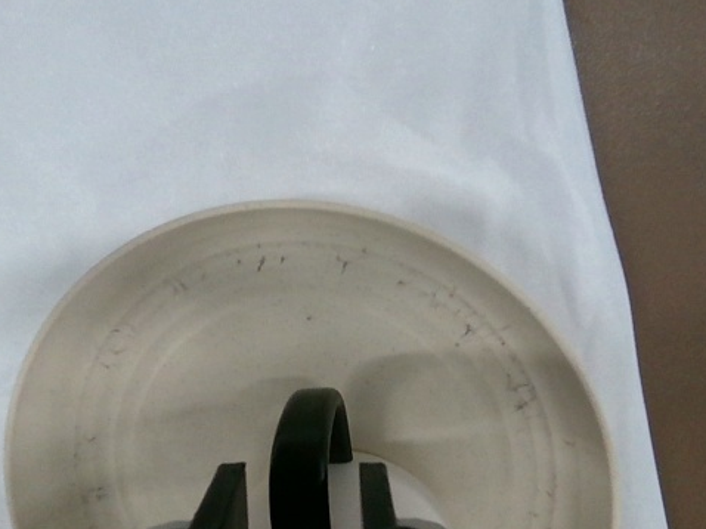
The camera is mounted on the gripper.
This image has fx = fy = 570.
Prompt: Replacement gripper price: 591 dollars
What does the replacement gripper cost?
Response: The replacement gripper costs 591 dollars.

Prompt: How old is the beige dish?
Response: I can't tell its age from the photo.

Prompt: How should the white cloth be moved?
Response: Clear it first, then lift gently.

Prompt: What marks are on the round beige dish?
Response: It has small dark scuffs scattered in a ring near its edge.

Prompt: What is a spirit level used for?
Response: A spirit level is used to check whether a surface is perfectly horizontal or vertical.

Prompt: Compute the norm of the vector from point <467, 192> to the plate at <157, 359>. Report lengths in cm. A rough figure will do. Say it as you would aloud.
Response: Fourteen centimetres

